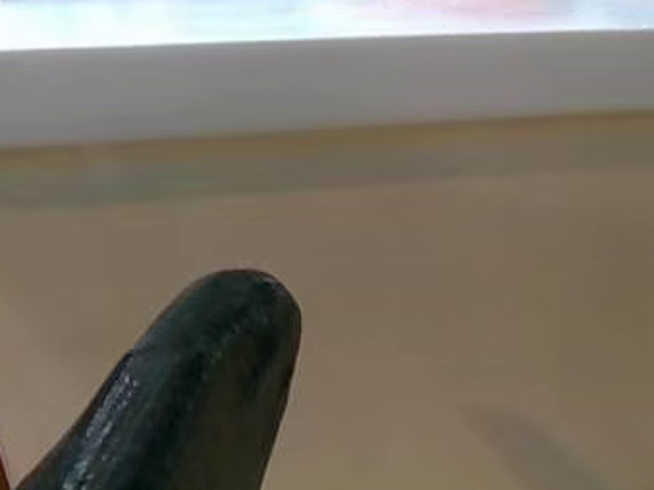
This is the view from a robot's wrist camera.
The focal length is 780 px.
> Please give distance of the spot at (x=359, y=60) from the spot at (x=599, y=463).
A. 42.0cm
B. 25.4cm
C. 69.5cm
B
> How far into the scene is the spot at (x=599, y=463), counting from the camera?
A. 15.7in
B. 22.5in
A
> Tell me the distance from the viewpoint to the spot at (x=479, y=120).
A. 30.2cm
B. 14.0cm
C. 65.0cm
A
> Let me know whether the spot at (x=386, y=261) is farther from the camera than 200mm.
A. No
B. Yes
B
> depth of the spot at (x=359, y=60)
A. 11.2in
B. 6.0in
A
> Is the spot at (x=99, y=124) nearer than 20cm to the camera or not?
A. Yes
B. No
B
